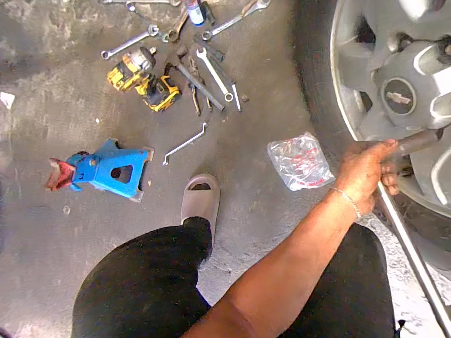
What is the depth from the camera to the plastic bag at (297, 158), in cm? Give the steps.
Edges: (290, 138), (312, 188)
Real size parallel to the image plane ≈ 17.6 cm
Apparent size = sqrt((312 - 290)^2 + (188 - 138)^2) = 55 px
Focal length ≈ 210 px
Depth = focal length * real size / apparent size = 210 * 17.6 / 55 = 67.2 cm
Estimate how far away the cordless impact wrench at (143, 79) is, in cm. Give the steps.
Edges: (122, 57), (173, 103)
Real size parallel to the image plane ≈ 20.6 cm
Apparent size = sqrt((173 - 122)^2 + (103 - 57)^2) = 69 px
Depth = focal length * real size / apparent size = 210 * 20.6 / 69 = 62.7 cm
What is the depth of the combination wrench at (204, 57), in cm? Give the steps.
Edges: (198, 48), (230, 102)
Real size parallel to the image plane ≈ 21.4 cm
Apparent size = sqrt((230 - 198)^2 + (102 - 48)^2) = 63 px
Depth = focal length * real size / apparent size = 210 * 21.4 / 63 = 71.3 cm
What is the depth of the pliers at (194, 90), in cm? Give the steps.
Edges: (187, 57), (201, 111)
Real size parallel to the image plane ≈ 19.4 cm
Apparent size = sqrt((201 - 187)^2 + (111 - 57)^2) = 56 px
Depth = focal length * real size / apparent size = 210 * 19.4 / 56 = 72.7 cm
